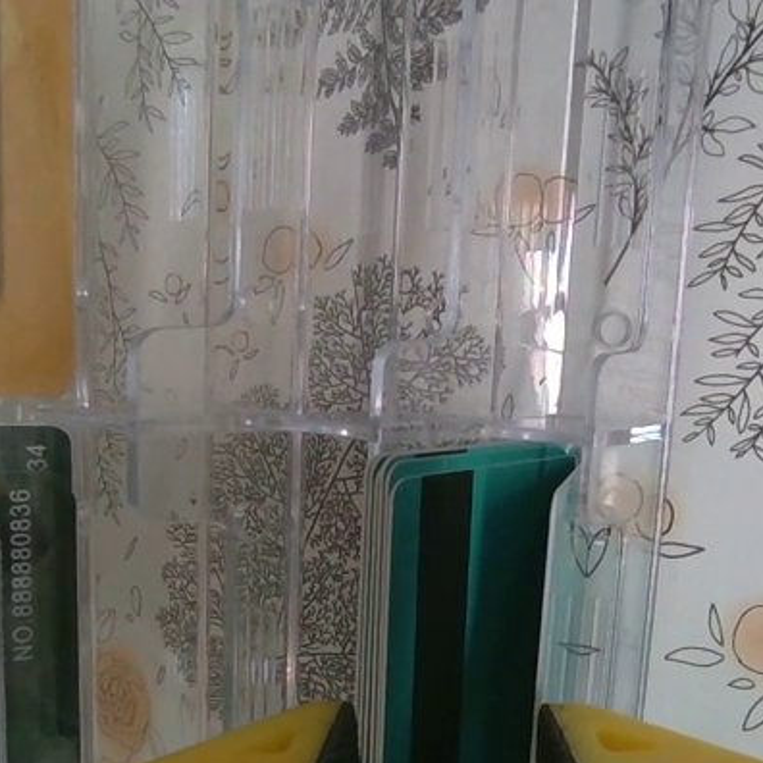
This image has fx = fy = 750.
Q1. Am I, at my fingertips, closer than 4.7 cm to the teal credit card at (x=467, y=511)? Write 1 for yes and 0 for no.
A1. 1

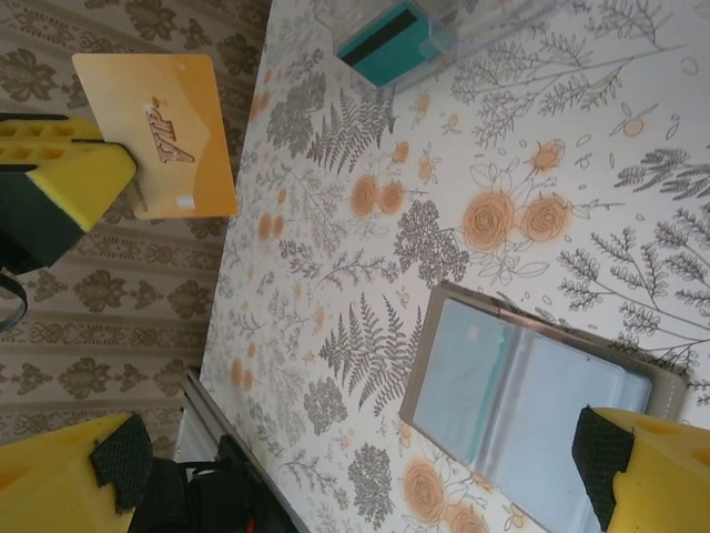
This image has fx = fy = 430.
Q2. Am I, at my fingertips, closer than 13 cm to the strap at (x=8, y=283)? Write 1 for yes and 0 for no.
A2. 0

